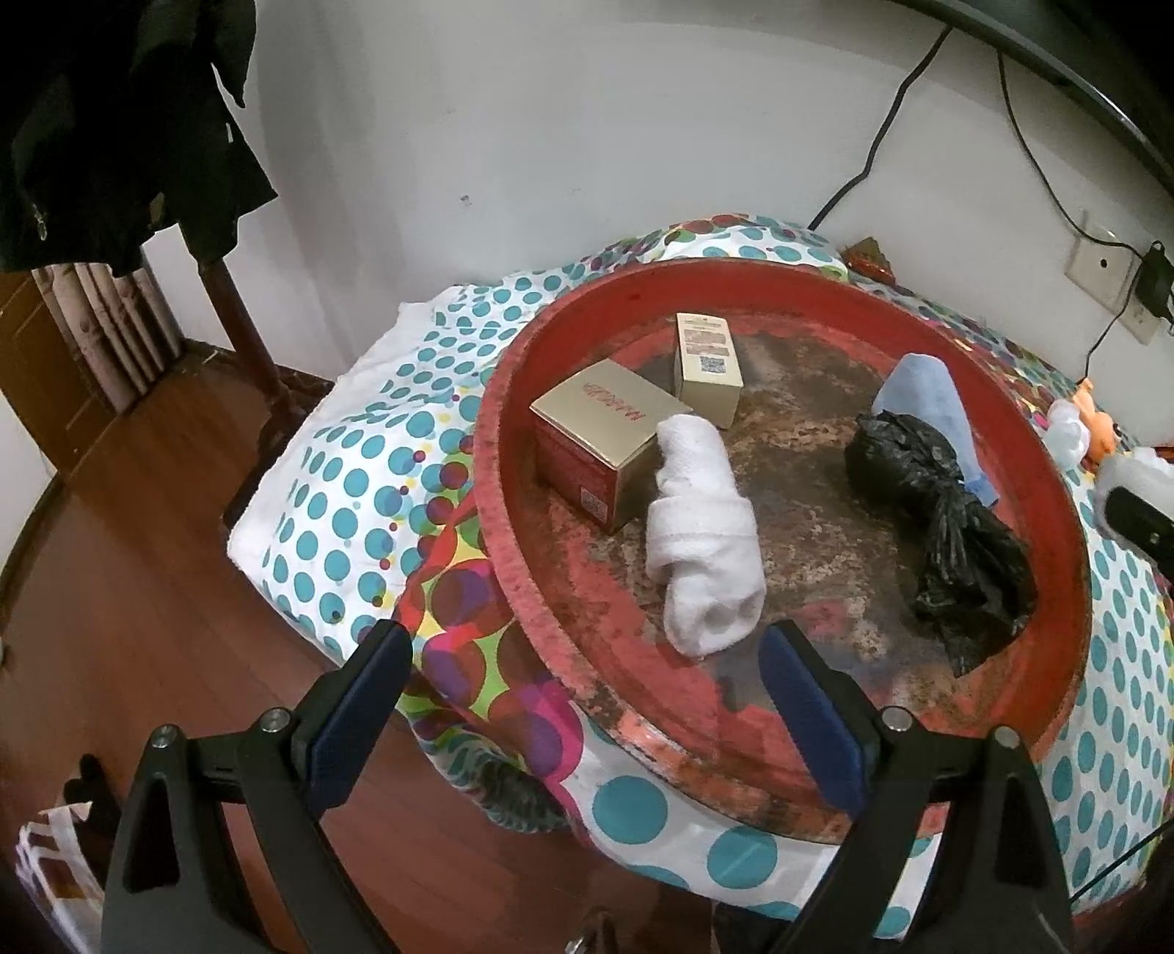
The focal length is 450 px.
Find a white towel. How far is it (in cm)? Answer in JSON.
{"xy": [703, 531], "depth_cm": 12.8}
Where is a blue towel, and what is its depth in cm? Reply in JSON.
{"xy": [919, 389], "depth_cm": 18.6}
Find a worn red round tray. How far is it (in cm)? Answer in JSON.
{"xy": [817, 346], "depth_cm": 26.8}
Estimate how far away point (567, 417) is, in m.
0.159
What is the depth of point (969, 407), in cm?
22.2
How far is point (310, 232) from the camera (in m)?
0.662
